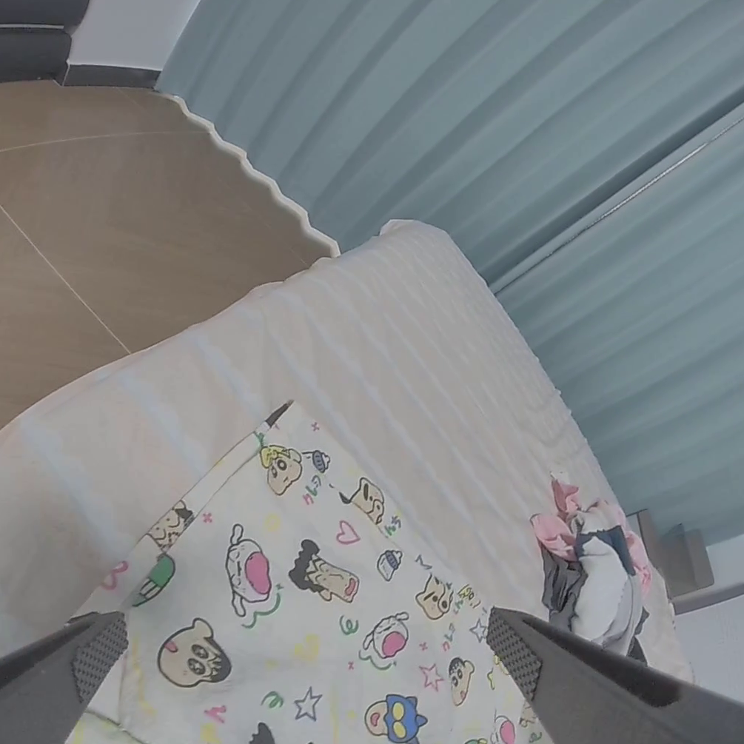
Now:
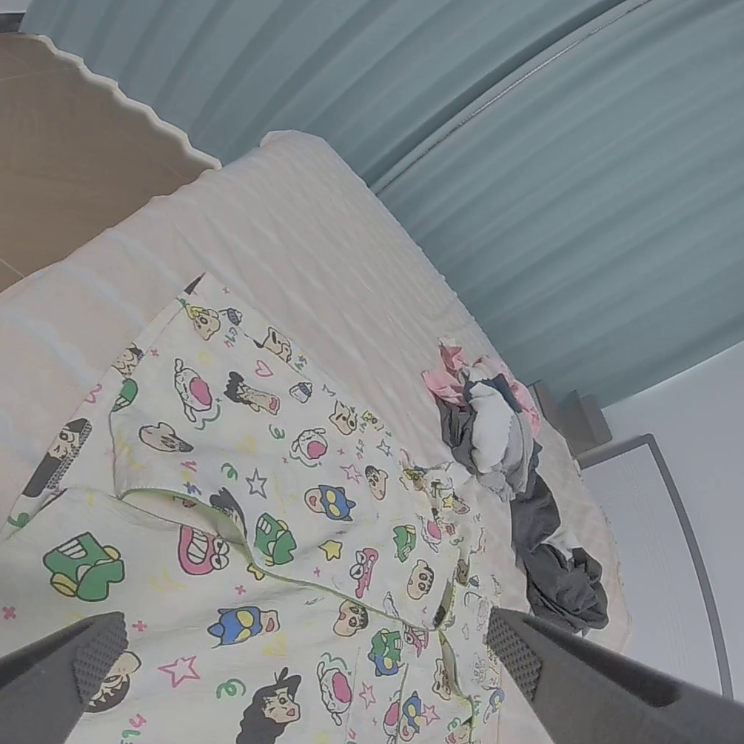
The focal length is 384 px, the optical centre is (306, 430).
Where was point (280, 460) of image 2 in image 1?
[345, 665]
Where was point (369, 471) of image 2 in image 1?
[454, 666]
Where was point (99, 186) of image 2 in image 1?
[212, 255]
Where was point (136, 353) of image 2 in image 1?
[184, 516]
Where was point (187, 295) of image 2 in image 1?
[267, 429]
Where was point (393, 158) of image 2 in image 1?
[516, 257]
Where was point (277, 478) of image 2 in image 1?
[335, 692]
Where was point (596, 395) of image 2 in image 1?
[702, 531]
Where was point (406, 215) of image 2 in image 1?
[524, 320]
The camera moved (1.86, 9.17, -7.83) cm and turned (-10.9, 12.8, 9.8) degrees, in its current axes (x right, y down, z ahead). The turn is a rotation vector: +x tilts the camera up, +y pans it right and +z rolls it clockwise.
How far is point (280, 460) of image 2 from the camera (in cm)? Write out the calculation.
In image 1: (345, 665)
Lens distortion: too large to triangulate
Depth by eye ≈ 36.1 cm
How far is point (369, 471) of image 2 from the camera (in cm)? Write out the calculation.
In image 1: (454, 666)
Lens distortion: too large to triangulate
Depth by eye ≈ 45.8 cm
